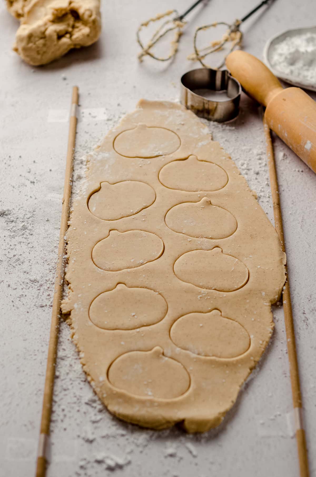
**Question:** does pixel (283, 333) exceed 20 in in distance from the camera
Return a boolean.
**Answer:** true

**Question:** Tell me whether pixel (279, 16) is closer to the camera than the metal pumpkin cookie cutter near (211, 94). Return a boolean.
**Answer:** false

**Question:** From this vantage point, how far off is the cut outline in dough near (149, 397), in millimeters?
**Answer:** 619 mm

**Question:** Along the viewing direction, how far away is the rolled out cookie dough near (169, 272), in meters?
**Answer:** 0.70 m

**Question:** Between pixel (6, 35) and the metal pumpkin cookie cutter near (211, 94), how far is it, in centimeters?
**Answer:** 34 cm

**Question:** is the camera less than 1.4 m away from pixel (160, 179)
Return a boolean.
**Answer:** true

